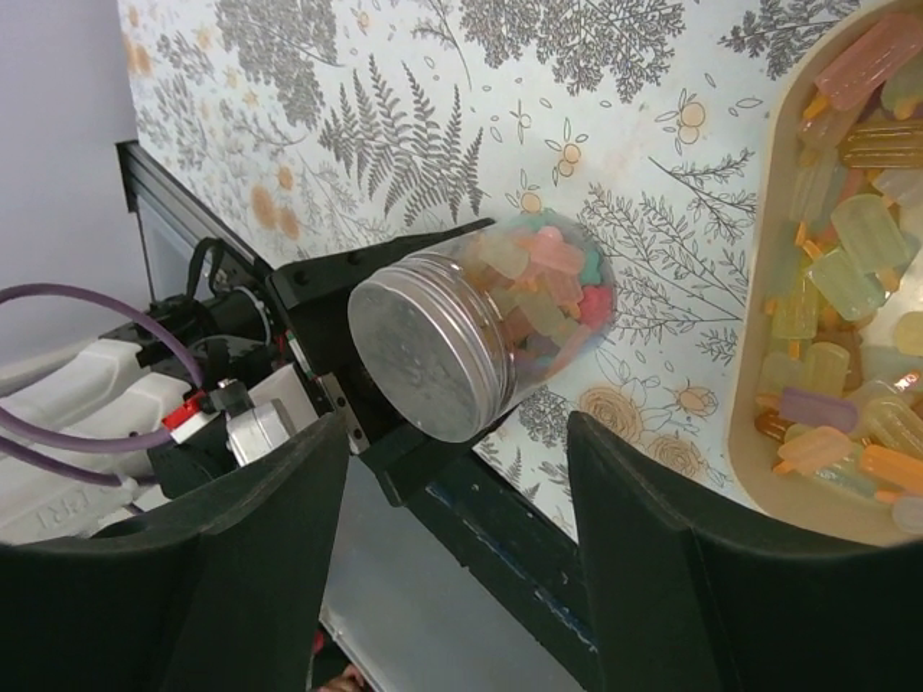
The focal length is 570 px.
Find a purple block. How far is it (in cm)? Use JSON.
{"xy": [802, 407], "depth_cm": 22.7}
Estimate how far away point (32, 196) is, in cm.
64.5
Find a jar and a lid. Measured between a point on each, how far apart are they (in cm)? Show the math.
Jar: at (469, 323), depth ≈ 22.8 cm
Lid: at (421, 346), depth ≈ 24.2 cm
Difference across the image ≈ 2.2 cm
Depth difference = 24.2 − 22.8 = 1.4 cm
Straight-line distance = √(difference across the image² + depth difference²) = √(2.2² + 1.4²) = 2.6 cm
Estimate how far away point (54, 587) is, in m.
0.046
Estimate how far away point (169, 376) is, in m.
0.388
